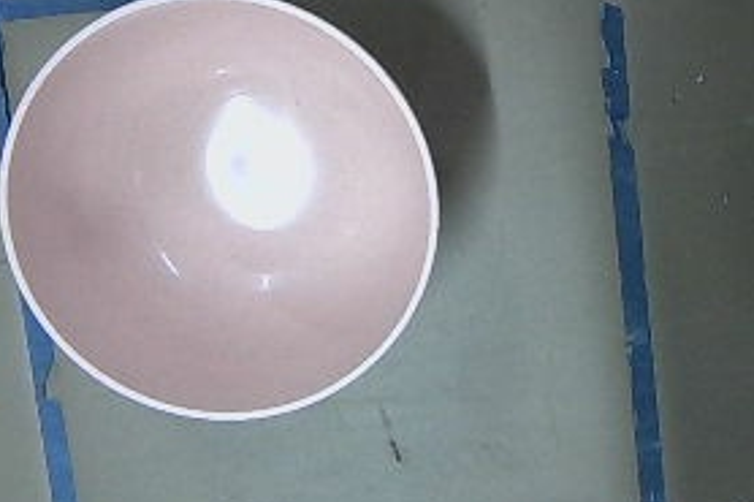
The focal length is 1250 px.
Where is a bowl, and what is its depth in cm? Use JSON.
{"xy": [221, 202], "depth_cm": 48.8}
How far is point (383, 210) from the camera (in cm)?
47.6
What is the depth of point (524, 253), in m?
0.50
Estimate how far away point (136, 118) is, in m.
0.47
